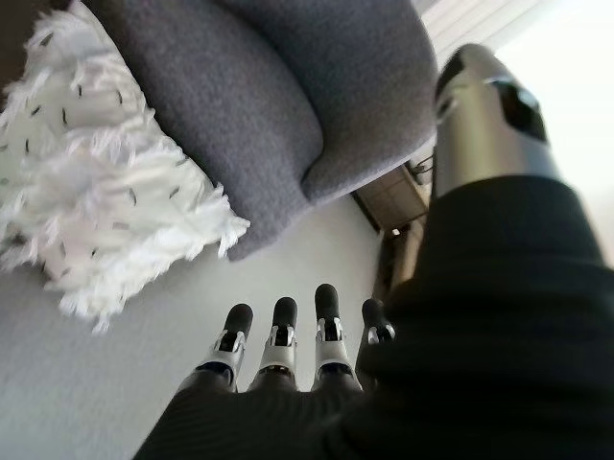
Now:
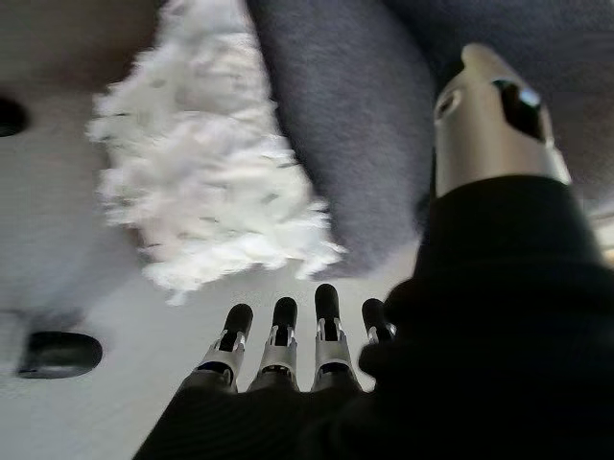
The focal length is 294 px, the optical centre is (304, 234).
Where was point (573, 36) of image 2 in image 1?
[383, 26]
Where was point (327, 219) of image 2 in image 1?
[228, 201]
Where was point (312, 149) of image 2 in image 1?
[200, 145]
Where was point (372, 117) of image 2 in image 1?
[246, 111]
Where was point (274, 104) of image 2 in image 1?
[153, 112]
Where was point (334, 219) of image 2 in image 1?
[236, 199]
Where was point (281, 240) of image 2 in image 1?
[195, 225]
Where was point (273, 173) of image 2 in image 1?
[171, 171]
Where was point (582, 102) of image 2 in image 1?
[400, 76]
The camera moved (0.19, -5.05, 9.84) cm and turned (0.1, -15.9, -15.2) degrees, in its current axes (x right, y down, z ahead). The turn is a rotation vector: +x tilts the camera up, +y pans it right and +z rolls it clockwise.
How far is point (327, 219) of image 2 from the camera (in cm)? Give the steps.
Same point in image 1: (228, 201)
Lens distortion: small
Corrected for the turn = (228, 201) rotated by (-0.1, 15.9, 15.2) degrees = (321, 195)
Shift in y = 195 - 219 = -24 px
Pixels from centre = 195 - 234 = -39 px
Depth = (focal length × move down - pixels from centre × move ahead) / shift = (294 × (-5.05) - (-39) × 9.84) / (-24) = (-1484.7 - (-383.76)) / (-24) = -1100.94 / (-24) = 45.9 cm
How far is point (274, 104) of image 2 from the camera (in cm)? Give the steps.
Same point in image 1: (153, 112)
Lens distortion: small
Corrected for the turn = (153, 112) rotated by (-0.1, 15.9, 15.2) degrees = (277, 100)
Shift in y = 100 - 104 = -4 px, too small to triangulate
Depth by eye ≈ 46.1 cm
